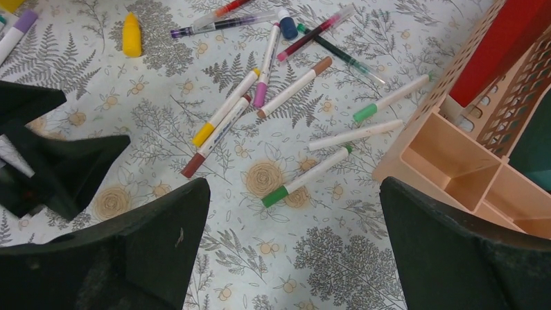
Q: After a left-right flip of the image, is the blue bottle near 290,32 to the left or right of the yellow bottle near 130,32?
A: Left.
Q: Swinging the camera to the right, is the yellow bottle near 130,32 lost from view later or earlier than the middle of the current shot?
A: Earlier.
